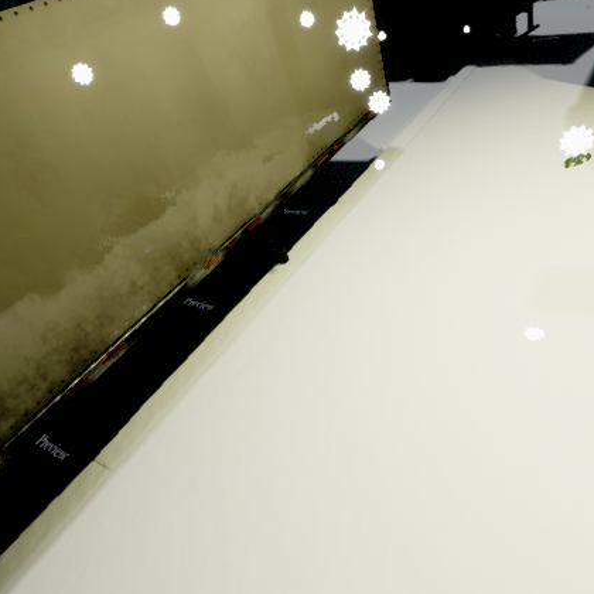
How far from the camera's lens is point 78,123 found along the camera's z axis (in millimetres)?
3832

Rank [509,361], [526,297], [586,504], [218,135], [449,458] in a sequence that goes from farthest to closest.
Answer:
[218,135]
[526,297]
[509,361]
[449,458]
[586,504]

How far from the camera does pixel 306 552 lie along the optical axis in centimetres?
336

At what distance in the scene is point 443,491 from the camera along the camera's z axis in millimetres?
3341

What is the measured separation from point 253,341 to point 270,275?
4.11 ft

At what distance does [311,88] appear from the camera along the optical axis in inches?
236

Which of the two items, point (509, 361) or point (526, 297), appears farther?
point (526, 297)

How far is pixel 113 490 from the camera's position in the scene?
439 centimetres

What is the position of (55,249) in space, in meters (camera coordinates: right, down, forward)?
(-1.93, -0.38, 3.85)

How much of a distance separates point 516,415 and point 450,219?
322 cm

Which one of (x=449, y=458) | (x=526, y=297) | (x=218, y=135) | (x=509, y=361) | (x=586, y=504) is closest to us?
(x=586, y=504)

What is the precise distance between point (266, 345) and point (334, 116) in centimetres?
347

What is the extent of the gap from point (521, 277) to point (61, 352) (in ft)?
15.1

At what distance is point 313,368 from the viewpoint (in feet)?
15.6

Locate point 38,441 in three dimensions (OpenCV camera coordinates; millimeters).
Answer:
(-3057, 1740, 5667)

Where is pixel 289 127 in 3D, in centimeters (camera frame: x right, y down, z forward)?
(-7, -212, 578)

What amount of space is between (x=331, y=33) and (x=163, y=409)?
17.2 feet

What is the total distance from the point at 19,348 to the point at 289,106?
399 cm

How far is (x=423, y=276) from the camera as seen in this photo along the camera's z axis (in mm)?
5342

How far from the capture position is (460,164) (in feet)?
23.5

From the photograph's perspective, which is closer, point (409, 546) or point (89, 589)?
point (409, 546)

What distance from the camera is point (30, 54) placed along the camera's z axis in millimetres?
3505
